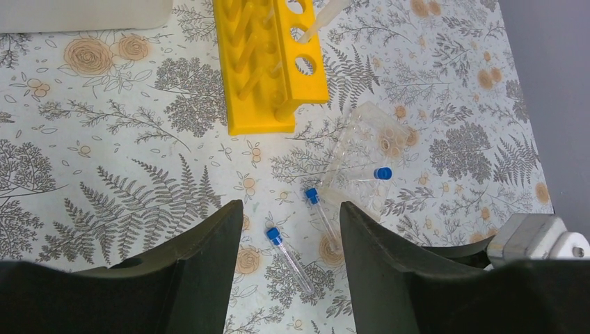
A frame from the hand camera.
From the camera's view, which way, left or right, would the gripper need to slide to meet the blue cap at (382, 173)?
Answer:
right
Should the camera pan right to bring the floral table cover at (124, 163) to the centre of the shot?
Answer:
no
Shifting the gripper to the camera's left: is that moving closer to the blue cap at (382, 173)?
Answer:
no
